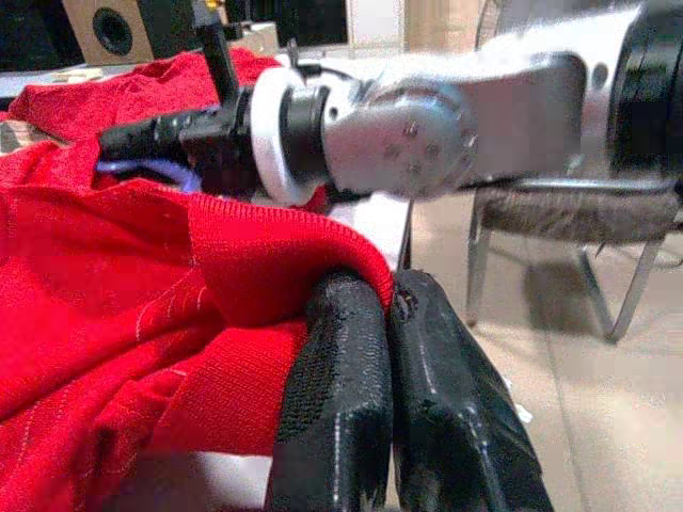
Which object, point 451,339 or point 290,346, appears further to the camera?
point 290,346

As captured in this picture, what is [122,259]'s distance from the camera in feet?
0.519

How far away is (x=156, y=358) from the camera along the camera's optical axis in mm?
117

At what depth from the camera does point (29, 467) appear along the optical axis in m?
0.105

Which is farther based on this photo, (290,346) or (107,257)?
(107,257)

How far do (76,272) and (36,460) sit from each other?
73 mm

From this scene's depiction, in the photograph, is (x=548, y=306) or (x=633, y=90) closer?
(x=633, y=90)

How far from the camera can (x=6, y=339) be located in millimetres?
143

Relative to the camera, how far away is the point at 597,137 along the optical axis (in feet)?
0.537

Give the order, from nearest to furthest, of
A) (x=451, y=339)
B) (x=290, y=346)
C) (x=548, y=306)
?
(x=451, y=339) → (x=290, y=346) → (x=548, y=306)

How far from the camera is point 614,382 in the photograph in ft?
3.110

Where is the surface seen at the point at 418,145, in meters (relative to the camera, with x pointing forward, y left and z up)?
(0.176, -0.030, 0.045)

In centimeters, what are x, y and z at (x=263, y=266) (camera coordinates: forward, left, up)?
(9.0, 1.7, -0.2)

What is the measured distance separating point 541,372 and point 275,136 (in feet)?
3.197

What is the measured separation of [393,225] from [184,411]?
23.2 centimetres

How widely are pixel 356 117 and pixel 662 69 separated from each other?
107mm

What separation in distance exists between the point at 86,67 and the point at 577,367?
1.235m

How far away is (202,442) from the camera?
94 mm

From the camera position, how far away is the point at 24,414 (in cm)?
11.8

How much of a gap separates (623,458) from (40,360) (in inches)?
39.83

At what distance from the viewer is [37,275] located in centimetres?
16.3

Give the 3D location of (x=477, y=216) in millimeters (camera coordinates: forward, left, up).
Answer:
(949, -289, 89)

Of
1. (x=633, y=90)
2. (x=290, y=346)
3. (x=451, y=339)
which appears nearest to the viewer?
(x=451, y=339)
